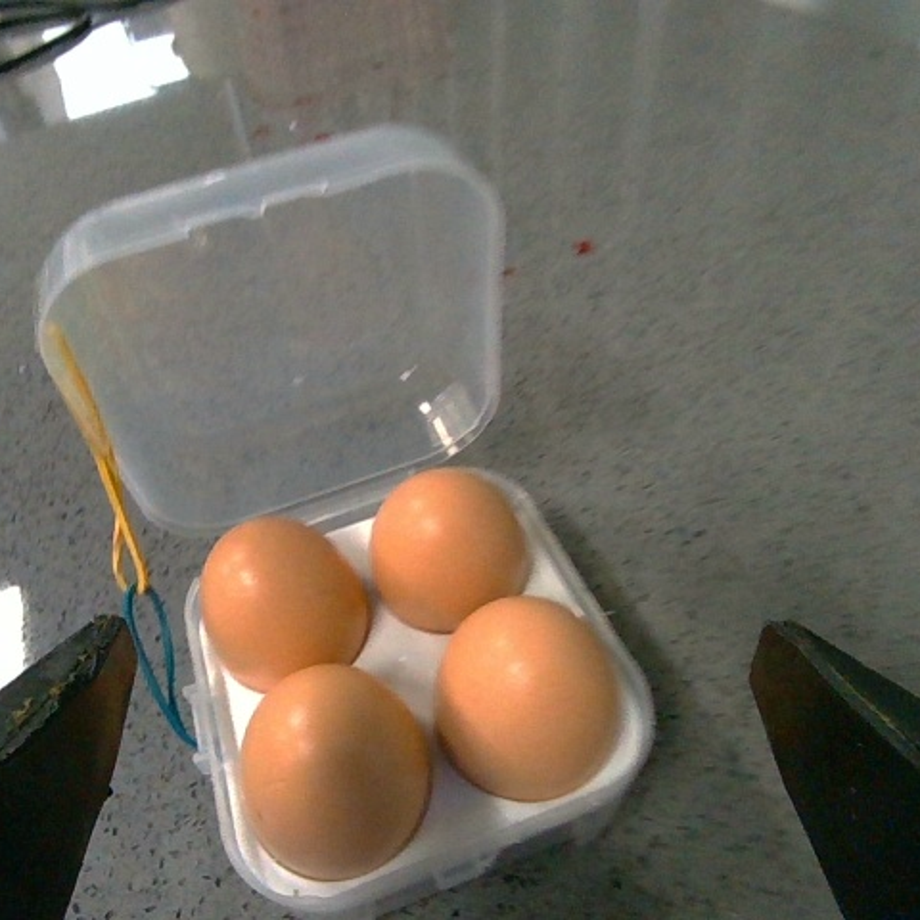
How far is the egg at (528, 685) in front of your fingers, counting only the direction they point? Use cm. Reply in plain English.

Roughly 3.7 centimeters ahead of the tips.

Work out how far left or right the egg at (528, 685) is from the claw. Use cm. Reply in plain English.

Approximately 2.4 centimeters to the right.

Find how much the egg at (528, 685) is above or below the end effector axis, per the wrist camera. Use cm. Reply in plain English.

Jog 4.6 centimeters down.

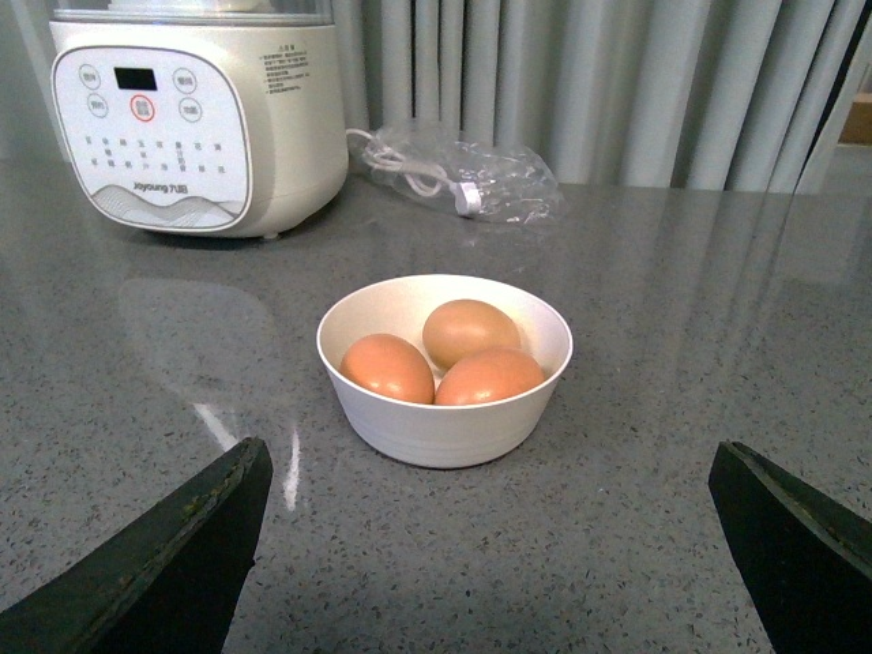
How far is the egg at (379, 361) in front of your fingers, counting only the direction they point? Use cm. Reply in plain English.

Roughly 12.7 centimeters ahead of the tips.

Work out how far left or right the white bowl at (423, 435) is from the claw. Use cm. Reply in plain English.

Approximately 1.4 centimeters to the left.

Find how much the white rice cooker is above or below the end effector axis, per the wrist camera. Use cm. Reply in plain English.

Jog 1.9 centimeters up.

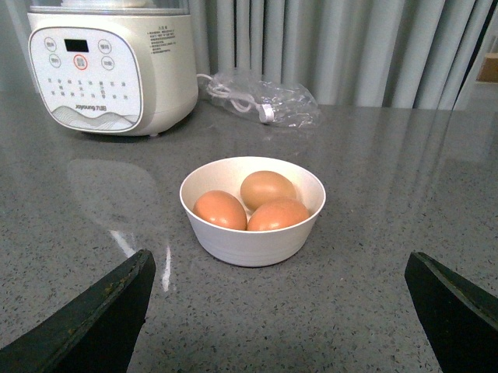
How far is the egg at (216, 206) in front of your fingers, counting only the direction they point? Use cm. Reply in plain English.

Roughly 12.8 centimeters ahead of the tips.

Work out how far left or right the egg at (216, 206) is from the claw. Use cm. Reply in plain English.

Approximately 3.4 centimeters to the left.

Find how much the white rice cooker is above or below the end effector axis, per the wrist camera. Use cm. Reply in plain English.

Jog 1.7 centimeters up.

